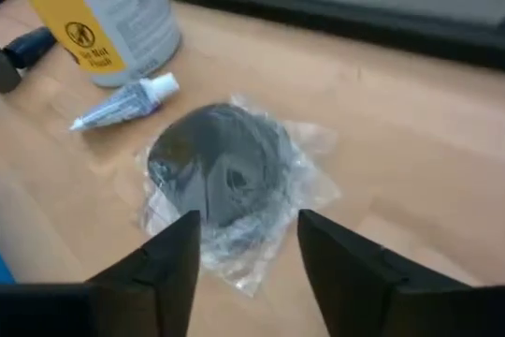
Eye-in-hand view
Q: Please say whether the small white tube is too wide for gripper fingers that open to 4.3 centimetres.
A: no
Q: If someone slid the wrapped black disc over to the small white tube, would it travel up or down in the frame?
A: up
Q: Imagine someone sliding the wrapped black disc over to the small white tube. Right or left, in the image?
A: left
